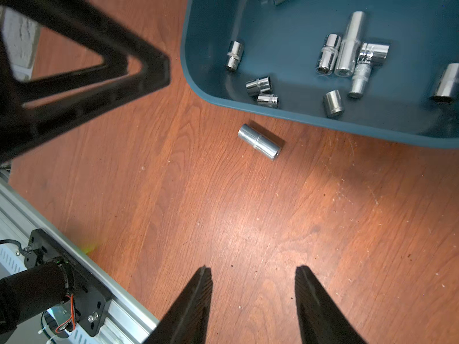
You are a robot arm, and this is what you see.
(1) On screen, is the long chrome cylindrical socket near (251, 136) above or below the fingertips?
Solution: above
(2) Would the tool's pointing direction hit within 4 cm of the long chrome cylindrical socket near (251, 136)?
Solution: yes
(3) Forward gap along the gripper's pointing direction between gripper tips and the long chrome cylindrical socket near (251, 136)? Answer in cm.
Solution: 13.4 cm
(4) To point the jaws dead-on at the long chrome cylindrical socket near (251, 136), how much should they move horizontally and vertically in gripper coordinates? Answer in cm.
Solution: left: 0.8 cm / up: 2.6 cm
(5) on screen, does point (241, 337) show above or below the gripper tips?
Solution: below
